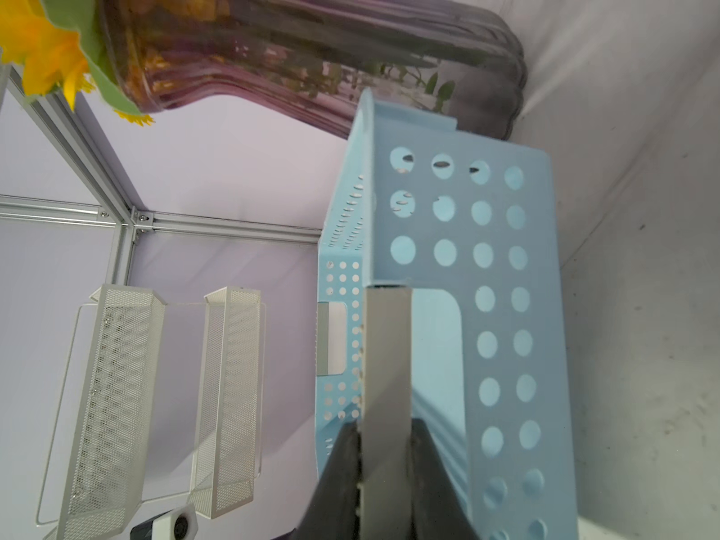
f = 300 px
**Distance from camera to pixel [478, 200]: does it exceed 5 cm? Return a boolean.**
true

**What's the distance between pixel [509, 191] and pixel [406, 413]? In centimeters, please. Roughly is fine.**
~9 cm

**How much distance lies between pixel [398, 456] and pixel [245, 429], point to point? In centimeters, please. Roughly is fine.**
~54 cm

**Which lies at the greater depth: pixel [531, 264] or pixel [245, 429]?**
pixel [245, 429]

